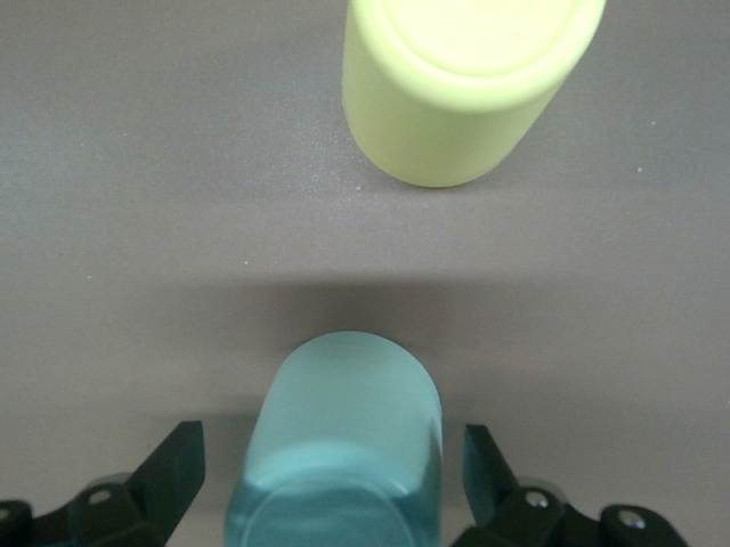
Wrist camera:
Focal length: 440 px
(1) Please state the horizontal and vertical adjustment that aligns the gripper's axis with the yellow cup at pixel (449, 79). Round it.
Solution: 0.03m to the right, 0.11m up
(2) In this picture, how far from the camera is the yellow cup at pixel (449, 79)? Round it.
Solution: 0.10m
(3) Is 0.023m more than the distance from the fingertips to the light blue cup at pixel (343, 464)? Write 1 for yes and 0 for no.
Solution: 0
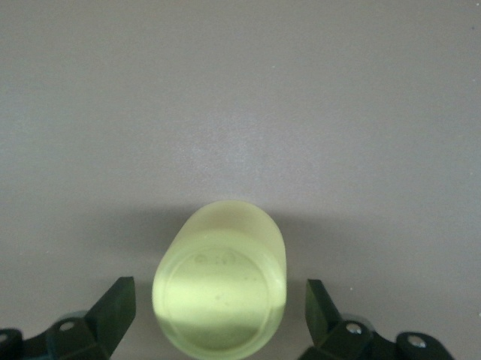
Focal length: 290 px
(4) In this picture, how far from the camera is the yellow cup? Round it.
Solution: 0.12m
